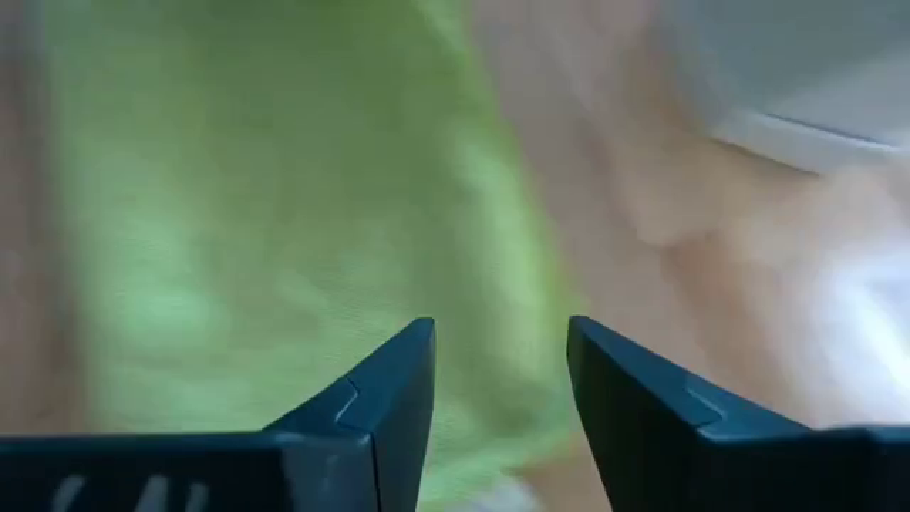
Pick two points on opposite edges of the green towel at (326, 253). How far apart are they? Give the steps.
Actual size: about 16.2 cm
Opposite edges: (71, 253), (555, 253)
Apparent size = 555 - 71 = 484 px
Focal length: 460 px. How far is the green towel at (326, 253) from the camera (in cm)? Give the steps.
Distance from the camera = focal length * actual size / apparent size = 460 * 16.2 / 484 = 15.4 cm
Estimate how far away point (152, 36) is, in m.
0.172
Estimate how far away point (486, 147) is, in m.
0.184
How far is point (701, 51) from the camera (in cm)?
18.7
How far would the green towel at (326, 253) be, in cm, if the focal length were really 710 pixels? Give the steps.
Distance from the camera = focal length * actual size / apparent size = 710 * 16.2 / 484 = 23.8 cm
